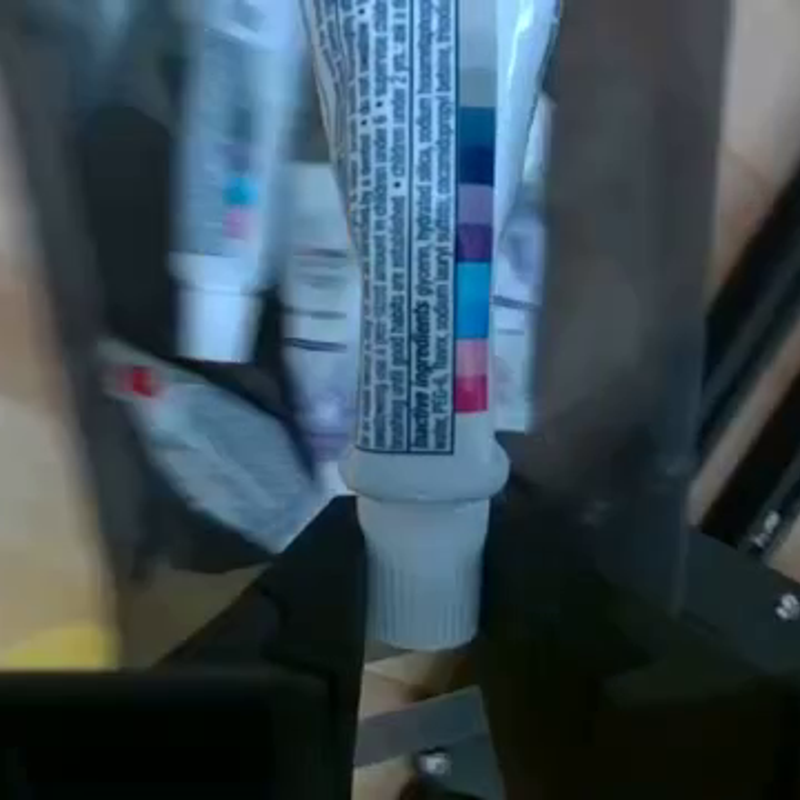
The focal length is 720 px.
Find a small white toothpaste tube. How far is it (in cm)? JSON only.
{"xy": [245, 36], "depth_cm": 17.3}
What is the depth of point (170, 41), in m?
0.18
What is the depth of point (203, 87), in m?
0.17
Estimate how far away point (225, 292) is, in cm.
18.3
